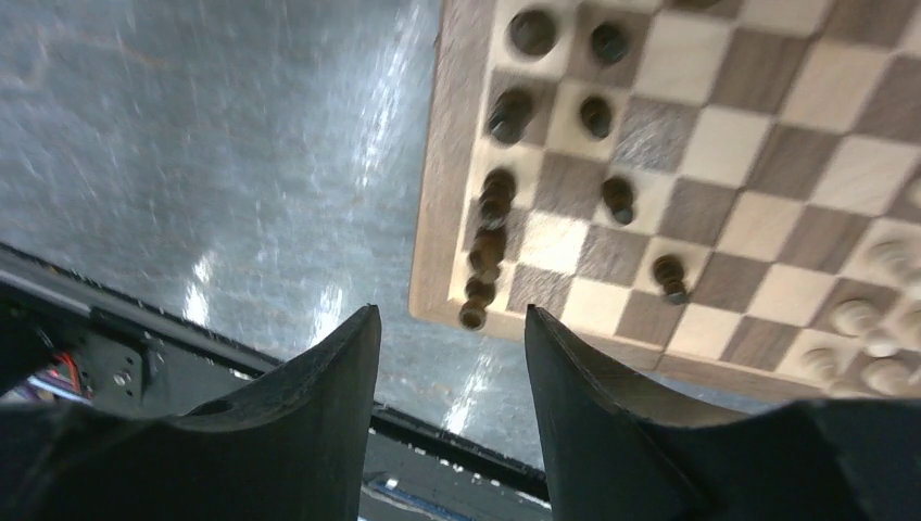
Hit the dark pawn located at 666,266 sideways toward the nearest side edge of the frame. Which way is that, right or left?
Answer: right
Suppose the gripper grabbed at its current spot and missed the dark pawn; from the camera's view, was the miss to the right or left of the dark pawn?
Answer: left
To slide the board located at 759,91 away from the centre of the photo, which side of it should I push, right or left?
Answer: left
